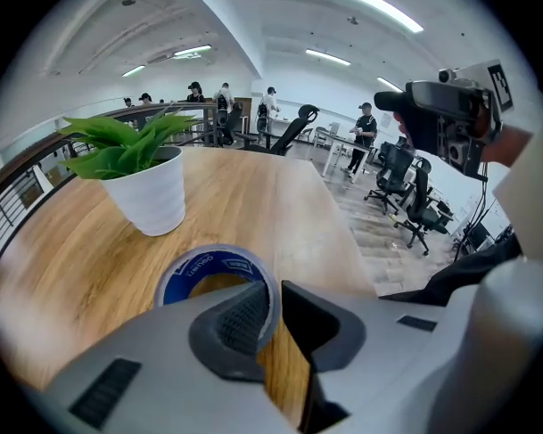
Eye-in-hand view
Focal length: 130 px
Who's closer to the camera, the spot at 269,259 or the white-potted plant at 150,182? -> The white-potted plant at 150,182 is nearer the lens.
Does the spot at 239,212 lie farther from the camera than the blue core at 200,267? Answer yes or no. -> yes
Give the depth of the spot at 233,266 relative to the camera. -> That's 0.130 m.
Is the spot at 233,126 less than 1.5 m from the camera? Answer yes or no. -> no
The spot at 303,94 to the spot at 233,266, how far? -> I get 5.536 m.
